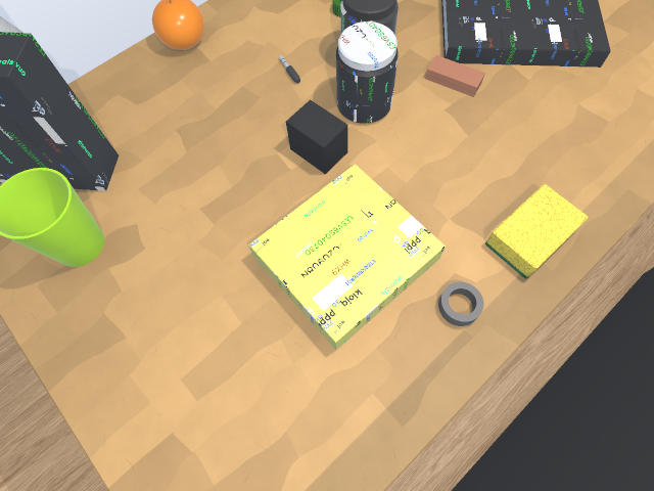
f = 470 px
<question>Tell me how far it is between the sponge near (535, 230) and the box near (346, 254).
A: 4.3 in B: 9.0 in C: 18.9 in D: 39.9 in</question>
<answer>B</answer>
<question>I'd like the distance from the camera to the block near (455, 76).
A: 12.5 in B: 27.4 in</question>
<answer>B</answer>
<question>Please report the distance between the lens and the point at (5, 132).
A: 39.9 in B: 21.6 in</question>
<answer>B</answer>
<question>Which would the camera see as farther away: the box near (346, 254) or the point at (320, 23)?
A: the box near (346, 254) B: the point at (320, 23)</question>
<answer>B</answer>
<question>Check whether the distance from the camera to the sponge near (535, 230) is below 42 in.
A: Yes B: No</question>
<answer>A</answer>
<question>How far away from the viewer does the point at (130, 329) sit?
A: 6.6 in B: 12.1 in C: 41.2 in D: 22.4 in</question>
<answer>D</answer>
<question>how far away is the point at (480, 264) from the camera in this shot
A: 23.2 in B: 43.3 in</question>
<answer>A</answer>
